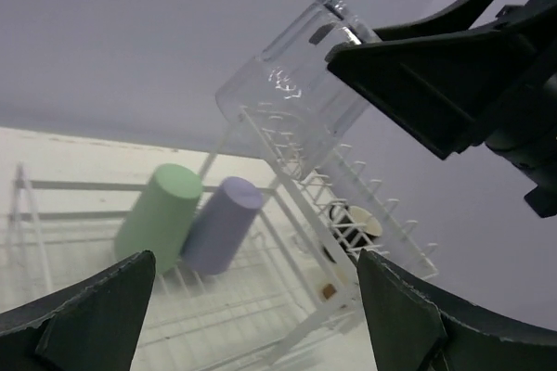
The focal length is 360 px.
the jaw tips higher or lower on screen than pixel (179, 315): higher
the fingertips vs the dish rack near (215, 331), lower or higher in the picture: higher
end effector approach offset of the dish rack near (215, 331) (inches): 5.4
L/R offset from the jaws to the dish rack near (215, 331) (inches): left: 2.8
